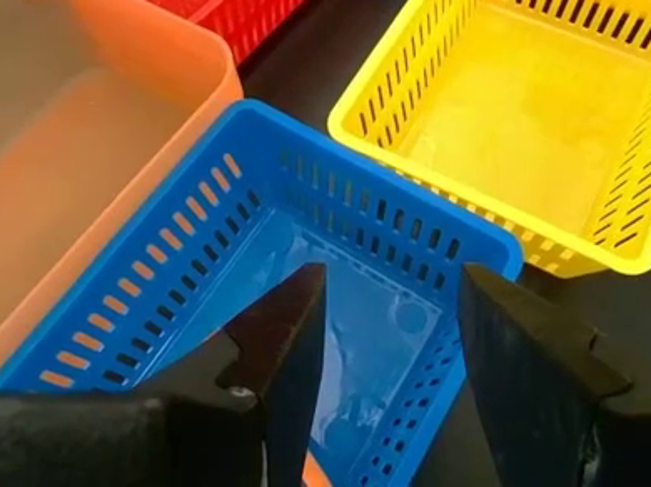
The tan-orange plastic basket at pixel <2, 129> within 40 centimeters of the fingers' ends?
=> yes
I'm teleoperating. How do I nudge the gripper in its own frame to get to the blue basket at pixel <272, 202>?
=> 4.2 centimeters to the left, then 2.7 centimeters down, then 11.8 centimeters forward
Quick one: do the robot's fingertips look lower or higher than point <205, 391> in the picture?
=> higher
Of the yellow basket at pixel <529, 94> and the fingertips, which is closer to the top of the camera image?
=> the yellow basket at pixel <529, 94>
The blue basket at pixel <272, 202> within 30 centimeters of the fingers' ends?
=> yes
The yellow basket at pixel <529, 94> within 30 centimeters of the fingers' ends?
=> yes
